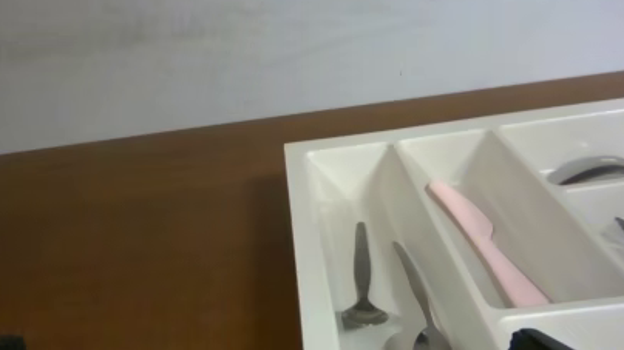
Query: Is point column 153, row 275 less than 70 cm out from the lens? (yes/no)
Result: Yes
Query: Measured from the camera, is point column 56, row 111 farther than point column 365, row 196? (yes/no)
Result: Yes
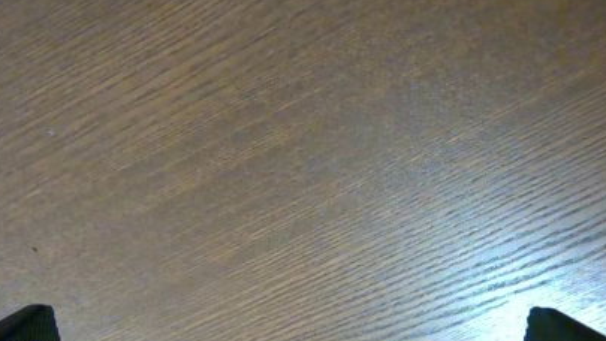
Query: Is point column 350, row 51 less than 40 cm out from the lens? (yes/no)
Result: Yes
